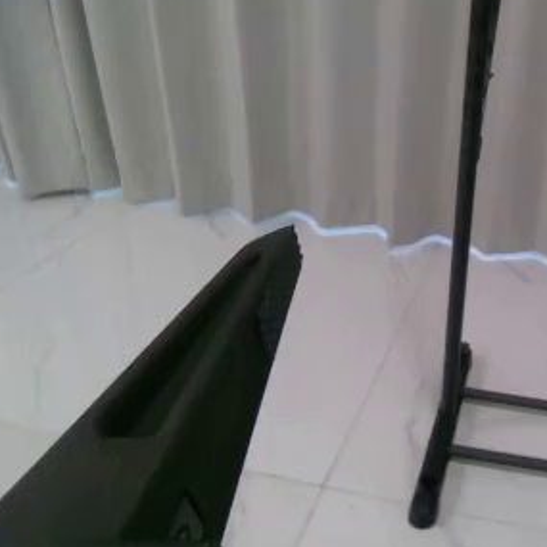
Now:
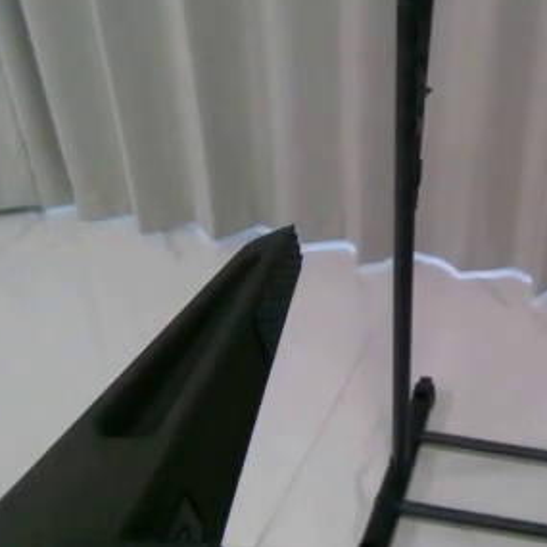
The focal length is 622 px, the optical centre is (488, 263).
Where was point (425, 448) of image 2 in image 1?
[466, 403]
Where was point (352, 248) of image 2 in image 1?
[383, 232]
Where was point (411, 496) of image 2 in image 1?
[458, 441]
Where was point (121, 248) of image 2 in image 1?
[169, 228]
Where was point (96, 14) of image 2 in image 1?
[153, 9]
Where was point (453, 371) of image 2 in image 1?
[487, 340]
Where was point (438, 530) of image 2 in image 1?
[484, 470]
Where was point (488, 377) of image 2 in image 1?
[518, 345]
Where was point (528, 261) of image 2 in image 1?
out of view
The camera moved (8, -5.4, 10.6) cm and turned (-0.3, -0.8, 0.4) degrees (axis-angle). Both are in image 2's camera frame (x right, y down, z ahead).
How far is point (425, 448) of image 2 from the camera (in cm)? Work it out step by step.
Same point in image 1: (466, 403)
Lens distortion: small
With the camera's turn undone = (466, 403) rotated by (0.3, 0.8, -0.4) degrees = (476, 400)
Disparity in x = 476 - 425 = 51 px
Pixels from centre = 476 - 488 = -12 px
Depth = (focal length · move right - pixels from centre · move ahead) / disparity = (622 · 8 - (-12) · 10.6) / 51 = (4976 - (-127.2)) / 51 = 5103.2 / 51 = 100.1 cm
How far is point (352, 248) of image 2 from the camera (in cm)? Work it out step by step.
Same point in image 1: (383, 232)
Lens distortion: small
With the camera's turn undone = (383, 232) rotated by (0.3, 0.8, -0.4) degrees = (392, 230)
Disparity in x = 392 - 352 = 40 px
Pixels from centre = 392 - 488 = -96 px
Depth = (focal length · move right - pixels from centre · move ahead) / disparity = (622 · 8 - (-96) · 10.6) / 40 = (4976 - (-1017.6)) / 40 = 5993.6 / 40 = 149.8 cm
